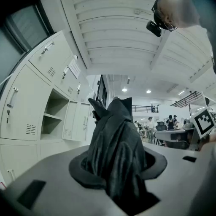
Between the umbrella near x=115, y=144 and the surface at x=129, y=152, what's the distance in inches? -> 0.7 inches.
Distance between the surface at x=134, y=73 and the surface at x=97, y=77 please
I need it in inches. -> 69.3 inches.
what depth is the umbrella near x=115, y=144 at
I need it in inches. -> 2.6 inches.
